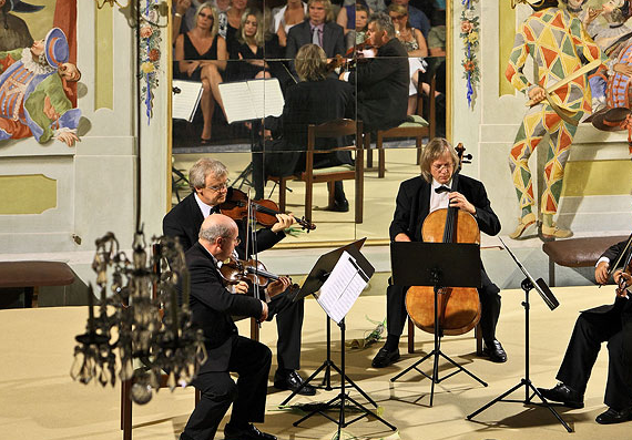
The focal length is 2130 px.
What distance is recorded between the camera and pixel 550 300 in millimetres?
10410

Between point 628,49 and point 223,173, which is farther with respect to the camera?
point 628,49

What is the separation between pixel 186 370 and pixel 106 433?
3.54m

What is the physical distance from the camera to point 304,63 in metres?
16.6

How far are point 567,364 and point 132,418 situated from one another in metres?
2.28

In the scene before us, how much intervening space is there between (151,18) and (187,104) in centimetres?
72

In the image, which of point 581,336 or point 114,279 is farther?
point 581,336

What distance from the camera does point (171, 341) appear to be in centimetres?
707

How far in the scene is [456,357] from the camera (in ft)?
43.0

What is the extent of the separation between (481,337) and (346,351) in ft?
2.86

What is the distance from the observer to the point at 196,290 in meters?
9.70

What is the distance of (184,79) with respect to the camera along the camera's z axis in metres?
16.3

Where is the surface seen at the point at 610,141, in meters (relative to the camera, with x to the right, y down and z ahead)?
(2.38, -0.64, 17.14)

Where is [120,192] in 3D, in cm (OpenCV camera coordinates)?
(-149, -21, 1619)

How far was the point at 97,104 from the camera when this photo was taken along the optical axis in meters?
16.1

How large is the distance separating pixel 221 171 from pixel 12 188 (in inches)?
196

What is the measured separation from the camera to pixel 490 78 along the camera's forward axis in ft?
55.1

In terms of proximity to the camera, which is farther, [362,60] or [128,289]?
[362,60]

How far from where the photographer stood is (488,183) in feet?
55.5

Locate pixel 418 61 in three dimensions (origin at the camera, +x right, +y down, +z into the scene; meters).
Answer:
(0.81, -1.25, 16.77)

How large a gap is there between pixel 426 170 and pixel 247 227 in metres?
1.50

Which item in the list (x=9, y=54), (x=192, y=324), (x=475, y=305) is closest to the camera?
(x=192, y=324)

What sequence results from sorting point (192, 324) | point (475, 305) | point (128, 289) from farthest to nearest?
1. point (475, 305)
2. point (192, 324)
3. point (128, 289)
